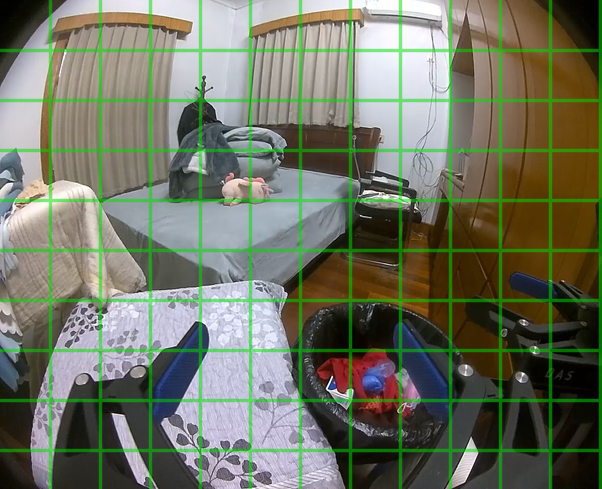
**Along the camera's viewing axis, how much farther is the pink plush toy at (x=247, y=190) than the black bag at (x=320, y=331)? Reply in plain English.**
The gap is 0.88 m.

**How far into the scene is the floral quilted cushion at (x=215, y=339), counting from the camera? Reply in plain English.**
It's roughly 0.41 m from the lens.

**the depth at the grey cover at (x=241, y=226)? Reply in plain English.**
About 1.00 m.

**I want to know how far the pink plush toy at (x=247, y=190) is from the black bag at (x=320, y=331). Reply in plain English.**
Around 1.09 m.

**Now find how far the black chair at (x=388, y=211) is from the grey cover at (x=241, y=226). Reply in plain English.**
About 0.99 m, straight-line.

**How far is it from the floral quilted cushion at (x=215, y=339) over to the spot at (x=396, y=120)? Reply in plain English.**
~2.49 m

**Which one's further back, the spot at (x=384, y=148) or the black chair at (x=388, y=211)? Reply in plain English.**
The spot at (x=384, y=148), I'd say.

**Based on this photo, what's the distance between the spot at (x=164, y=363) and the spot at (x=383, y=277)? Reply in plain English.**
approx 1.61 m

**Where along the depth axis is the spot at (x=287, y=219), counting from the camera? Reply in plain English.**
About 1.16 m.

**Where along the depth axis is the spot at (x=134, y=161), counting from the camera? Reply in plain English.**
The depth is 1.90 m.

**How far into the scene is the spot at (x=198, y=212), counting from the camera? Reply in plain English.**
1.17 m or so.

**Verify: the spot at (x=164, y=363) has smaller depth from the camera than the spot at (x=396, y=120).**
yes

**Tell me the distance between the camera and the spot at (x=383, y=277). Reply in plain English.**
Somewhere near 1.55 m.

